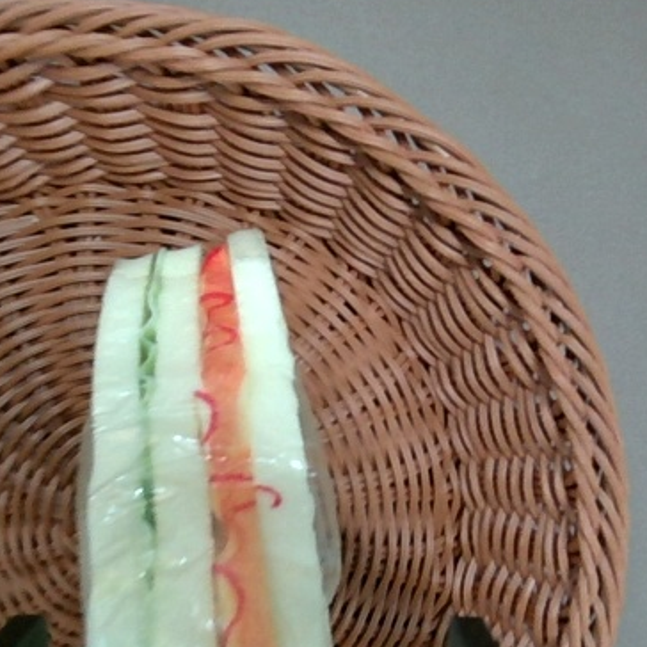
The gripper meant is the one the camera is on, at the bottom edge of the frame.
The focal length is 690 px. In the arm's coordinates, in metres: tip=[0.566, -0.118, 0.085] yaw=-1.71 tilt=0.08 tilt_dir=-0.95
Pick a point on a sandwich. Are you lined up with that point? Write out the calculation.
Sandwich: at (207, 527)
Going straight down, the gripper lands at: (254, 629)
Gap right in the image: about -0.009 m
Gap up in the image: about 0.031 m
Image right, in the arm's axes = (cos(yaw), sin(yaw)) = (cos(-1.71), sin(-1.71)) = (-0.139, -0.990)
Image up, in the arm's axes = (-sin(yaw), cos(yaw)) = (0.990, -0.139)
Move = gap right * image right + gap up * image up = -0.009 * (-0.139, -0.990) + 0.031 * (0.990, -0.139) = (0.032, 0.005) m
New position = tip + move = (0.566, -0.118) + (0.032, 0.005) = (0.598, -0.113) m
Length of the move = sqrt(0.032^2 + 0.005^2) = 0.032 m
Lined up (within 0.02 m)? 0.032 >= 0.02, so no
